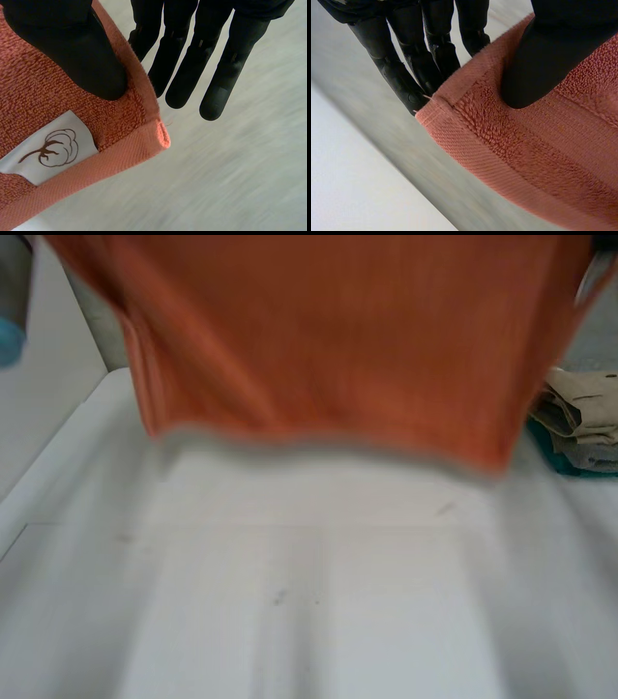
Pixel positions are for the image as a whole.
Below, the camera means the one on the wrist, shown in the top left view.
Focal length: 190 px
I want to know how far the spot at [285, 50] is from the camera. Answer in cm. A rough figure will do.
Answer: 55 cm or so.
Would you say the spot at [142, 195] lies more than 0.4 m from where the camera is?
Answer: Yes.
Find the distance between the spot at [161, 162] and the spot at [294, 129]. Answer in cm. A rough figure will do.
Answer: approx 41 cm
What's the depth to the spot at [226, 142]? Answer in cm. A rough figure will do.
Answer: 53 cm.
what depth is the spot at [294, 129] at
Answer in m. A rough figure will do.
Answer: Its depth is about 0.56 m.
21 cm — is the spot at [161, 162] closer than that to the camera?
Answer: No.
